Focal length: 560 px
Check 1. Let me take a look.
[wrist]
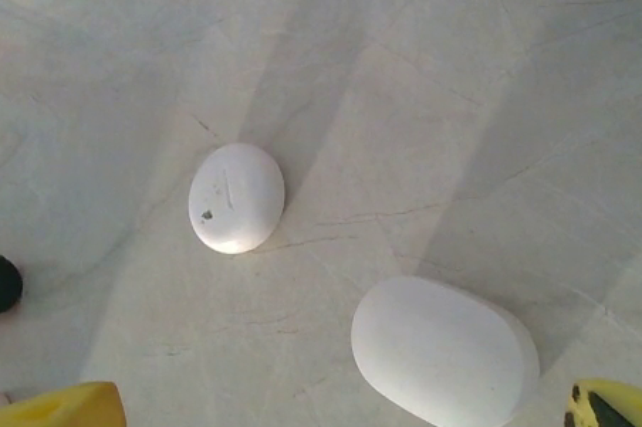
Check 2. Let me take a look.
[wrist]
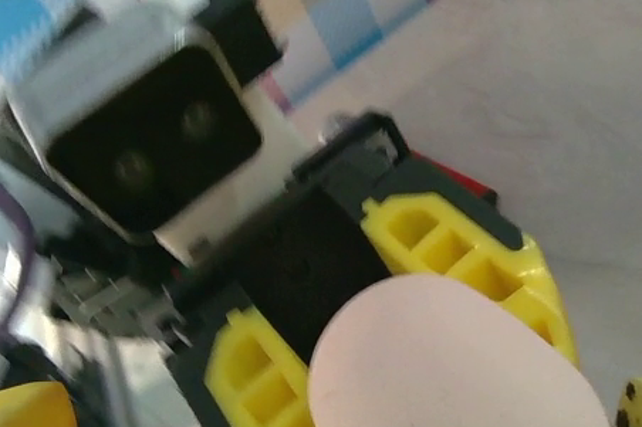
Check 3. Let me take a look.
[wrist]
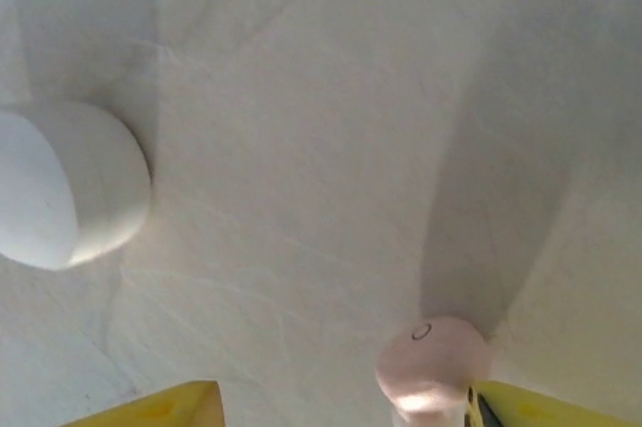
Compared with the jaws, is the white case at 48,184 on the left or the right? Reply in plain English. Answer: Pretty sure it's left.
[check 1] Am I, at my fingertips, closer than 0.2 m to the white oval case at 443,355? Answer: yes
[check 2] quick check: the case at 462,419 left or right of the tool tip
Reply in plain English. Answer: I'd say right.
